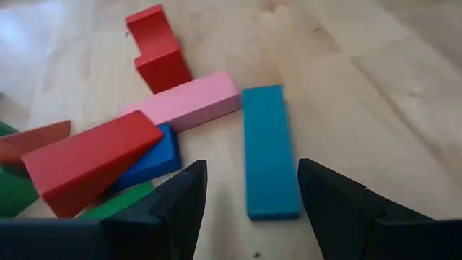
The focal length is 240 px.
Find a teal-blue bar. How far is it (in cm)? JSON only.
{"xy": [268, 152], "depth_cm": 11.6}
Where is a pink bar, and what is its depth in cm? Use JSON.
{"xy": [189, 102], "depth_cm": 14.1}
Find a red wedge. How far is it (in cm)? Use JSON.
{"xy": [87, 162], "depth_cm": 11.0}
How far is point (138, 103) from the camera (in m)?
0.147
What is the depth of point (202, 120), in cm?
14.3
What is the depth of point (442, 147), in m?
0.116
